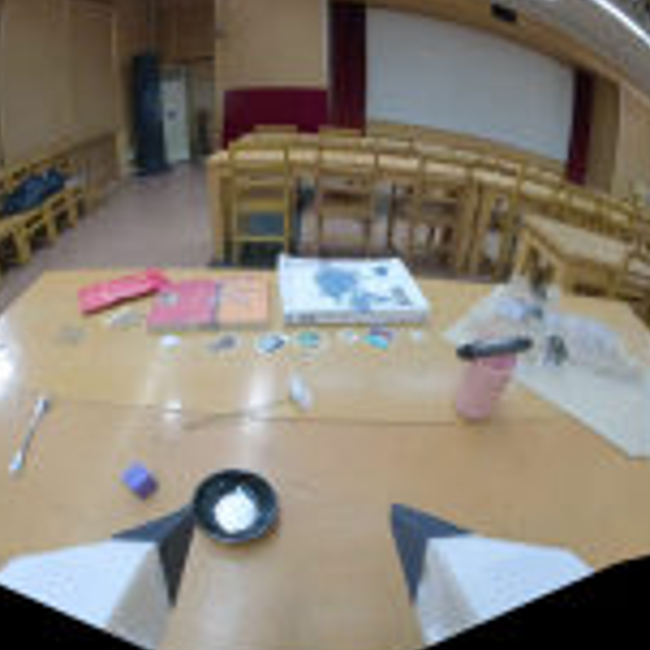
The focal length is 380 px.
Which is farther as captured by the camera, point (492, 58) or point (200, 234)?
point (492, 58)

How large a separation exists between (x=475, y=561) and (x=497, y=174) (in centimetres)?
310.1

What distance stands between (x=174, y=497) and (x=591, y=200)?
3.514m

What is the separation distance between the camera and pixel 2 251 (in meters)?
2.381

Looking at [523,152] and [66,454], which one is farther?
[523,152]

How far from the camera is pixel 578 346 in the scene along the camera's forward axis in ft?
2.193

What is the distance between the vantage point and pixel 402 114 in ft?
18.171

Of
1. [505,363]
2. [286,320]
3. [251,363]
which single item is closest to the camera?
[505,363]

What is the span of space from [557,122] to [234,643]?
25.912 feet

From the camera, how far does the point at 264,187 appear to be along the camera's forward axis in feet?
7.622

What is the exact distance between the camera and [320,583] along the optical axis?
1.035ft

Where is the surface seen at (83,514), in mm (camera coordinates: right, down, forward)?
(-276, 224, 332)

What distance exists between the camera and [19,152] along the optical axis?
2.558m

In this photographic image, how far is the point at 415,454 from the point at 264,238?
7.009 feet

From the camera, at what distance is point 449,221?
8.198ft

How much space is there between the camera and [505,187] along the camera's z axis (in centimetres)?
226.2

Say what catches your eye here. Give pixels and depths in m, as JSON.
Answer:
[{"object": "table", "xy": [62, 432], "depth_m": 0.421}, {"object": "dish", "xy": [234, 505], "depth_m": 0.378}]

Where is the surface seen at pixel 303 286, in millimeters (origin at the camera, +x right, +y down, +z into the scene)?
(-41, -76, 735)
